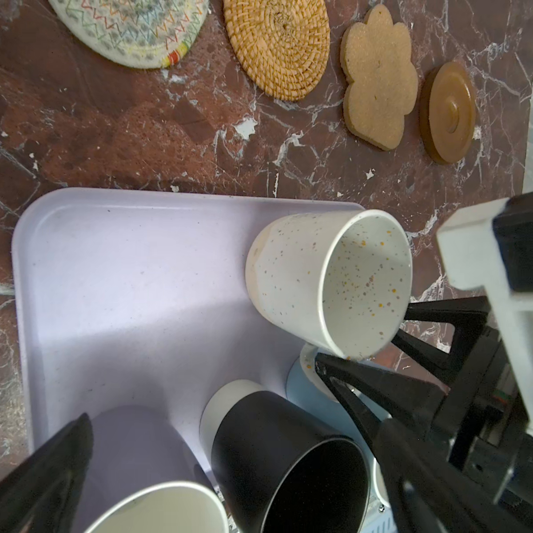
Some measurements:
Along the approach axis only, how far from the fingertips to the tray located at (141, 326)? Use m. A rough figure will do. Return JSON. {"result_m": 0.11}
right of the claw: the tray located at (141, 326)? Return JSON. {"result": false}
